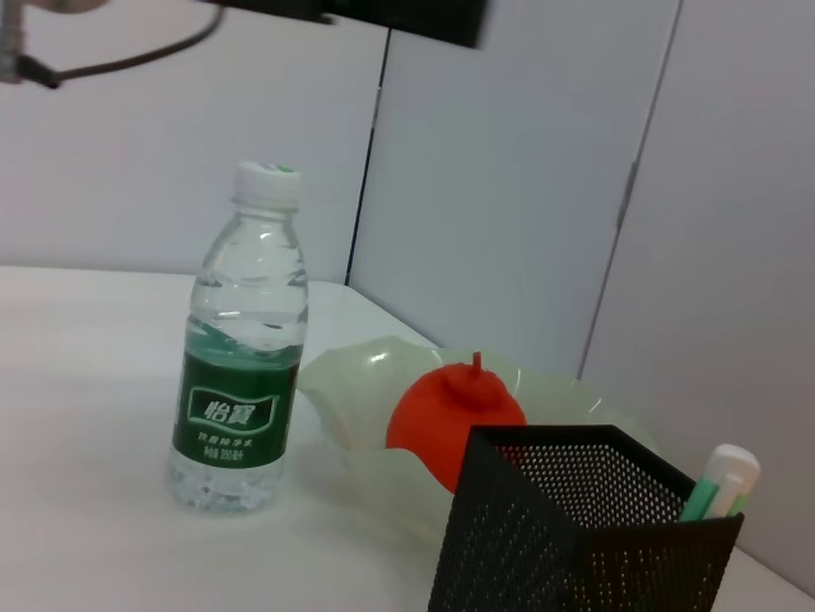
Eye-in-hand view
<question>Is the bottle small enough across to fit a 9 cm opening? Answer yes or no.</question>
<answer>yes</answer>
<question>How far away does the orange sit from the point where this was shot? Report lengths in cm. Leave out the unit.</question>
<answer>45.9</answer>
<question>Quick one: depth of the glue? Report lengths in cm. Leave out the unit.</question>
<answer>26.0</answer>
